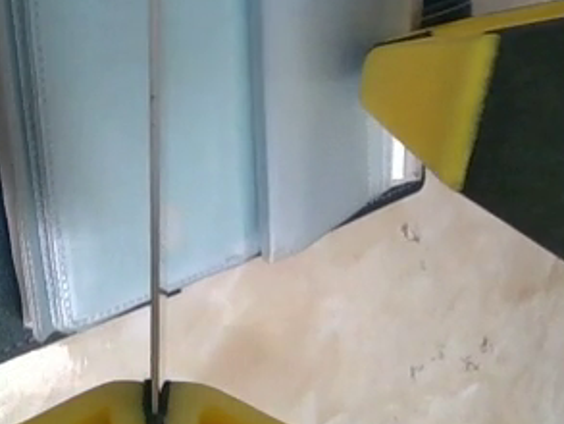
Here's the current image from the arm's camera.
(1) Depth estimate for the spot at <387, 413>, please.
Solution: The camera is 27.9 centimeters from the spot at <387, 413>.
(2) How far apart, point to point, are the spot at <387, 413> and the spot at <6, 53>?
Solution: approx 19.5 centimeters
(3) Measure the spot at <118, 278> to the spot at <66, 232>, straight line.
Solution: That's roughly 1.9 centimeters.
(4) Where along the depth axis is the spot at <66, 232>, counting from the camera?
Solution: The spot at <66, 232> sits about 15.4 centimeters away.
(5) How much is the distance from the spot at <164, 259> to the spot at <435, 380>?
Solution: About 15.6 centimeters apart.
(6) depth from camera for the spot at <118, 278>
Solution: It's 16.6 centimeters away.
